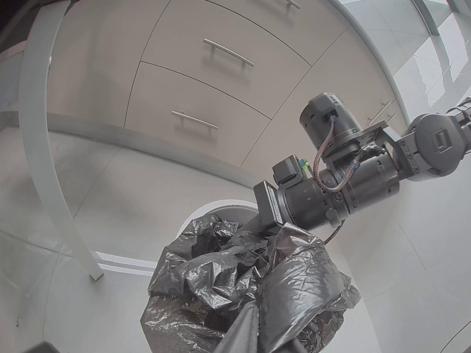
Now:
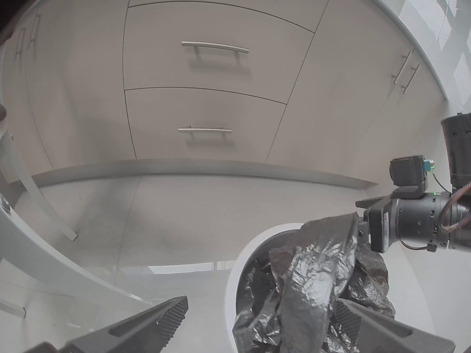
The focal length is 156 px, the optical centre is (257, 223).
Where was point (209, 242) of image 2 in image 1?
[168, 222]
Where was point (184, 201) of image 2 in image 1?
[154, 180]
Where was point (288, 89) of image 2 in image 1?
[276, 107]
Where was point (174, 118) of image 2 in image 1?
[172, 101]
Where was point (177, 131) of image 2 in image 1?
[170, 114]
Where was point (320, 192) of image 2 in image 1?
hidden
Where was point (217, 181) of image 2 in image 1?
[191, 173]
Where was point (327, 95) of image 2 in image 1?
hidden
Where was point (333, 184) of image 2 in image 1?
hidden
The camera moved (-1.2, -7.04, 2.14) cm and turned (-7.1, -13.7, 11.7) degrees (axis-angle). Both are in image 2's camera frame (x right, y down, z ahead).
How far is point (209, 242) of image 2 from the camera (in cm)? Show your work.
Match in image 1: (168, 222)
Lens distortion: too large to triangulate
Depth ≈ 44.8 cm
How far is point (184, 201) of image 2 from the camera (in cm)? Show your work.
Match in image 1: (154, 180)
Lens distortion: too large to triangulate
Depth ≈ 50.6 cm
